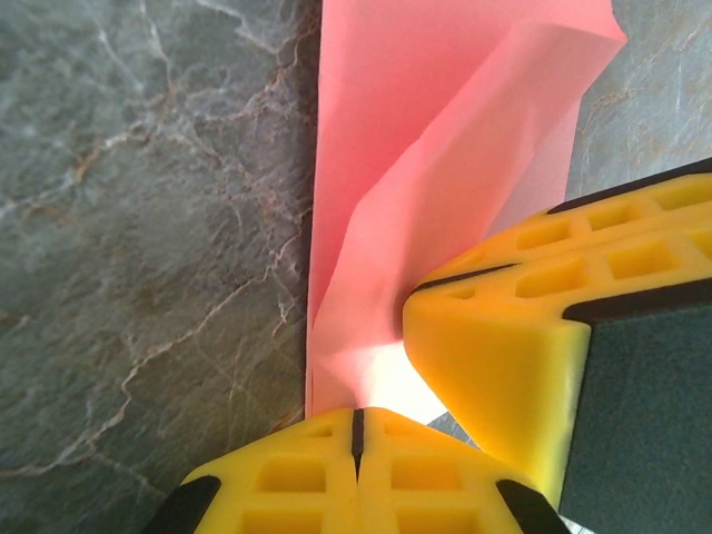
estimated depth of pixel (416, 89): 8.0 cm
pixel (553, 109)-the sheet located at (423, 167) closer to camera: the sheet located at (423, 167)
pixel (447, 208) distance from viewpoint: 9.5 cm
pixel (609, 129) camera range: 13.9 cm
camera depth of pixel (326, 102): 6.9 cm
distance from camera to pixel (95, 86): 4.9 cm
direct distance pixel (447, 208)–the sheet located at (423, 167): 1.3 cm
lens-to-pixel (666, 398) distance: 5.4 cm
